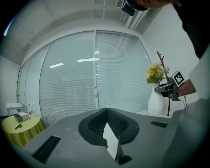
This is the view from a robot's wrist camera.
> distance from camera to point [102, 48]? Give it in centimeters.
Somewhere near 60.3 cm.
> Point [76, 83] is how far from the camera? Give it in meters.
Approximately 0.500 m.
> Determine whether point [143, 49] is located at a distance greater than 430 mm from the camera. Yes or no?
Yes
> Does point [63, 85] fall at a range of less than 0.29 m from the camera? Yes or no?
No
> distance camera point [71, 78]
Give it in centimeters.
It's 49.7 cm away.
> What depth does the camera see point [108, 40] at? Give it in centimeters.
63.5 cm or so.
